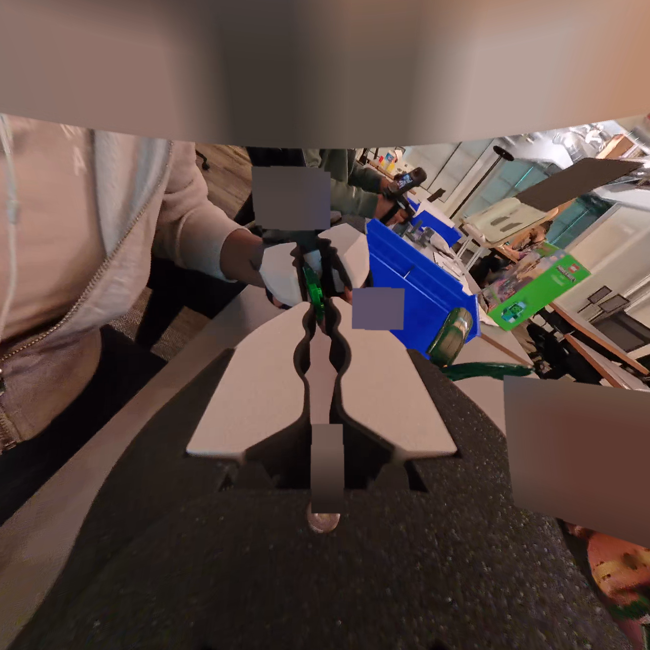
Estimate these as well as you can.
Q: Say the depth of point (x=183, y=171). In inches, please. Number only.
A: 12.2
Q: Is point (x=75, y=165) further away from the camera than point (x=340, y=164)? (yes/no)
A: No
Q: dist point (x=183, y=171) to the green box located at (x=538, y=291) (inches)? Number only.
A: 37.3
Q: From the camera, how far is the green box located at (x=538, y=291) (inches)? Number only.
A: 32.1
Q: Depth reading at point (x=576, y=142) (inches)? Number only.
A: 179.2
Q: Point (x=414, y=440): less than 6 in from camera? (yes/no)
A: Yes
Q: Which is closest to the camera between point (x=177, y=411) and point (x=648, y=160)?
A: point (x=177, y=411)
